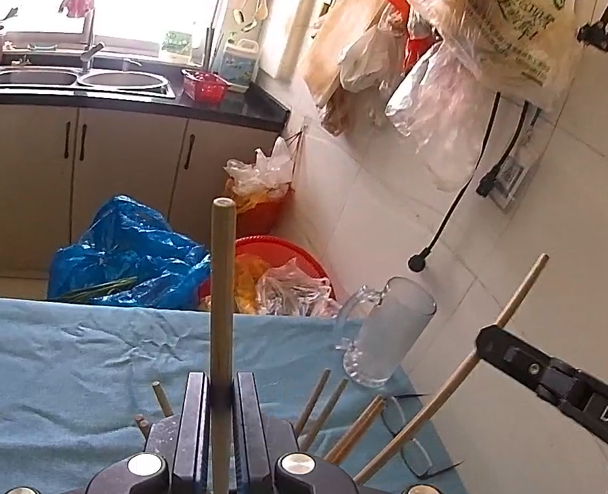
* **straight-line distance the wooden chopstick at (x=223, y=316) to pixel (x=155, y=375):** 15.0 inches
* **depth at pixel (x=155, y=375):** 17.5 inches
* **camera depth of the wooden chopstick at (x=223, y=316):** 4.7 inches
